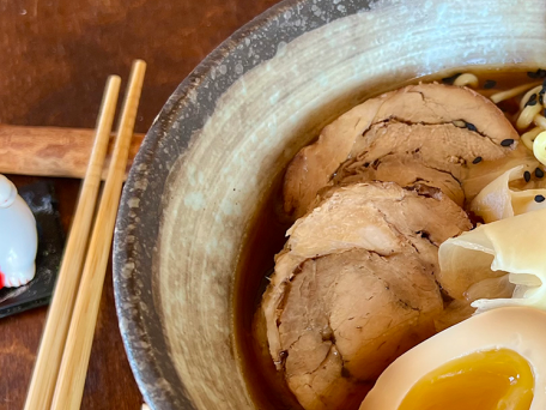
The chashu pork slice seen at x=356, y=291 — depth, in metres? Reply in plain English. The estimated depth of the chashu pork slice seen at x=356, y=291 from the camera is 0.237 m.
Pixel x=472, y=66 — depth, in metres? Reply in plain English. The estimated depth of pixel x=472, y=66 from the camera is 0.277 m.
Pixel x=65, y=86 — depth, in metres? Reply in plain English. The estimated depth of pixel x=65, y=86 from the camera is 0.295 m.
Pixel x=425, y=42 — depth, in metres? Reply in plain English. The estimated depth of pixel x=425, y=42 from the camera is 0.264 m.
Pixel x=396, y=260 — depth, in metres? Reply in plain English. The estimated depth of pixel x=396, y=260 from the camera is 0.239 m.
